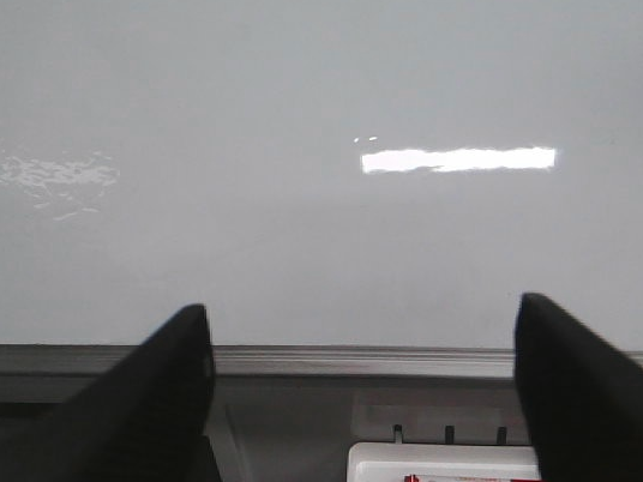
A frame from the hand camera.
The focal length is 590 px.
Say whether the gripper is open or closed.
The gripper is open, with its dark fingers spread well apart.
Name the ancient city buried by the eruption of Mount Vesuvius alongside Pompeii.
Herculaneum
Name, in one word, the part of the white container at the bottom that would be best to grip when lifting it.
Rim
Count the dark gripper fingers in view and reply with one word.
Two
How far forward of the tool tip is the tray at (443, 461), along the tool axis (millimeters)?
250
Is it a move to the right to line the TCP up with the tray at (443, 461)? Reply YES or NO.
YES
